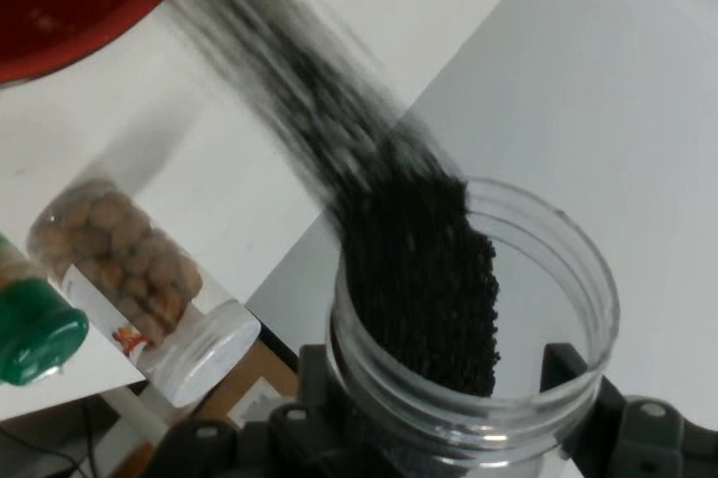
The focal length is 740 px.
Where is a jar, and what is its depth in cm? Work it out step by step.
Pixel: (183, 332)
Edges: (54, 201), (226, 373)
Size in the image = sqrt((226 - 54)**2 + (373 - 201)**2) = 243 px
Actual size ~ 13.1 cm
Depth = focal length * actual size / size in the image = 740 * 13.1 / 243 = 39.9 cm
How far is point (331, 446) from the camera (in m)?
0.127
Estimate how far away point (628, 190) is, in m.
0.940
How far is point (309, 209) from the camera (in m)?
0.767
